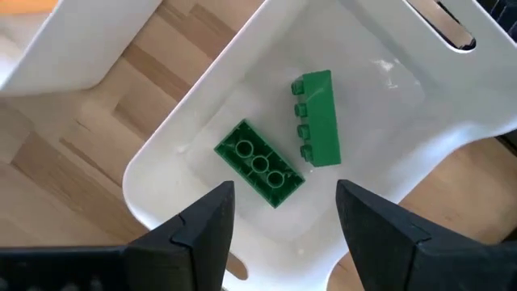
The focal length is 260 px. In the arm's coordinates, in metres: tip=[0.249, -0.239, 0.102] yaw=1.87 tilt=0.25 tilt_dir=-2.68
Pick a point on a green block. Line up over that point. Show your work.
Green block: at (245, 149)
Where the gripper would land: (282, 156)
Gap right in the picture: about -0.028 m
Gap up in the picture: about 0.004 m
Picture right, in the arm's axes = (cos(yaw), sin(yaw)) = (cos(1.87), sin(1.87)) = (-0.295, 0.956)
Picture up, in the arm's axes = (-sin(yaw), cos(yaw)) = (-0.956, -0.295)
Move = gap right * picture right + gap up * picture up = -0.028 * (-0.295, 0.956) + 0.004 * (-0.956, -0.295) = (0.004, -0.028) m
New position = tip + move = (0.249, -0.239) + (0.004, -0.028) = (0.253, -0.267) m
Length of the move = sqrt(0.004^2 + (-0.028)^2) = 0.028 m
Already lined up (within 0.02 m)? 0.028 >= 0.02, so no
